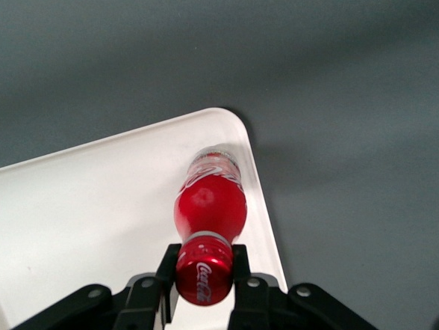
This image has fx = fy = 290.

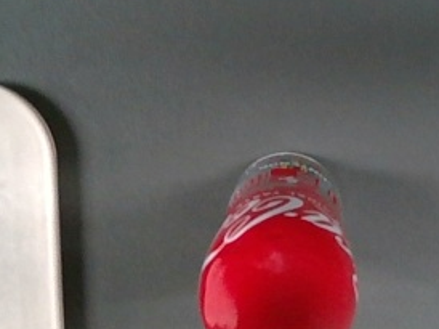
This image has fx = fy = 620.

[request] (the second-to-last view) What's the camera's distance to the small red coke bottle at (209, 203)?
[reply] Estimated at 17.3 cm.
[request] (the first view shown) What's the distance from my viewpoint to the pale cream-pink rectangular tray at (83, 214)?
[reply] It's about 33.2 cm away.
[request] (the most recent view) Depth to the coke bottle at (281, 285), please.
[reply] The coke bottle at (281, 285) sits about 16.8 cm away.
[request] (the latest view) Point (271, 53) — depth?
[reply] 27.9 cm, roughly.
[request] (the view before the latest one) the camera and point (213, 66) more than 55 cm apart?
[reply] no
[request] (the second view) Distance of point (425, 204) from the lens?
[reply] Somewhere near 28.7 cm.
